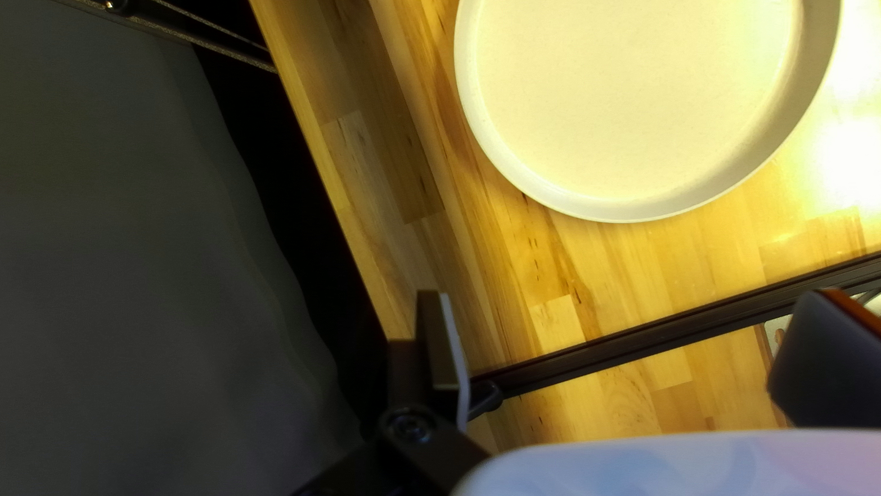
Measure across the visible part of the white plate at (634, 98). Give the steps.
Actual size ~ 22.7 cm
Edge pixels: (464, 111), (804, 111)
Size in the image = 804 - 464 = 340 px
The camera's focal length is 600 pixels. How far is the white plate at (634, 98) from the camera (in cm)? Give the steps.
Distance = focal length * actual size / size in the image = 600 * 22.7 / 340 = 40.1 cm
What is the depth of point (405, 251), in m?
0.491
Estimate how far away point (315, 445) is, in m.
0.592
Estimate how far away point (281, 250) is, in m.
0.636
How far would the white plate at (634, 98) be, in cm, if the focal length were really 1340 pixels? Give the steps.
Distance = focal length * actual size / size in the image = 1340 * 22.7 / 340 = 89.5 cm
